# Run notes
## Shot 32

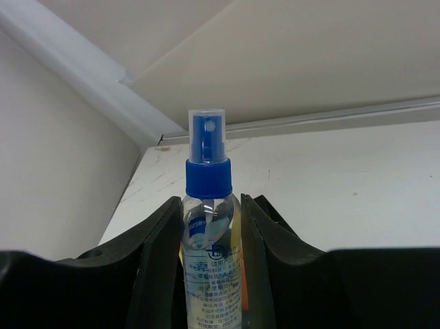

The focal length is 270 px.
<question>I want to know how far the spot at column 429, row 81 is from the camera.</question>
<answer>30.8 centimetres</answer>
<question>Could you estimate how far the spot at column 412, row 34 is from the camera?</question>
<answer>26.9 centimetres</answer>
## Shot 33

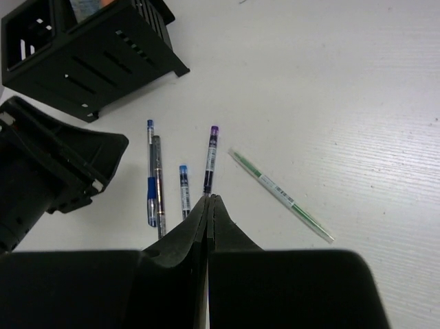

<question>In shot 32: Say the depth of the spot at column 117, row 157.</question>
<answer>60.7 centimetres</answer>
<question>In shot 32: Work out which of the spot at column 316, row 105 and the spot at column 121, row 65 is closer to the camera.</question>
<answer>the spot at column 316, row 105</answer>
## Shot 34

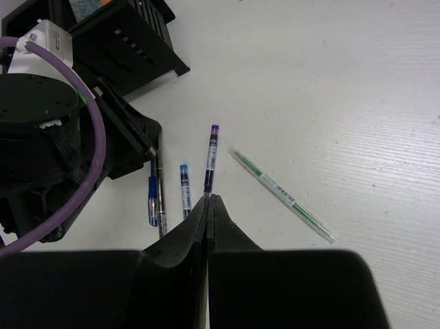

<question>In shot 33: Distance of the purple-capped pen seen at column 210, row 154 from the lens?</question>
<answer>33.9 centimetres</answer>
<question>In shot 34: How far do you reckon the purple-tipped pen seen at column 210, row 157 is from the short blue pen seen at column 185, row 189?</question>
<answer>5.2 centimetres</answer>
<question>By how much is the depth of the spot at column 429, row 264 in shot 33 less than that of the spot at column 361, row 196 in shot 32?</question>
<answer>4.2 centimetres</answer>
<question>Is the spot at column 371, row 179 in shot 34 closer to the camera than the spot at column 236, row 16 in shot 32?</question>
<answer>yep</answer>
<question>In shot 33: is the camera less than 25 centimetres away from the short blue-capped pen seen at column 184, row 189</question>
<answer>nope</answer>
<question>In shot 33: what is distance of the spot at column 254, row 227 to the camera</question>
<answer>30.6 centimetres</answer>
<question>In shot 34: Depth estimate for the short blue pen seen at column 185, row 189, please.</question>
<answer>34.5 centimetres</answer>
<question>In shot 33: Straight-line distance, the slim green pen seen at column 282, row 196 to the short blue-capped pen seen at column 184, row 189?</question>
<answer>12.3 centimetres</answer>
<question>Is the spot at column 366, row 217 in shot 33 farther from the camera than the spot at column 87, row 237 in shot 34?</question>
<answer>nope</answer>
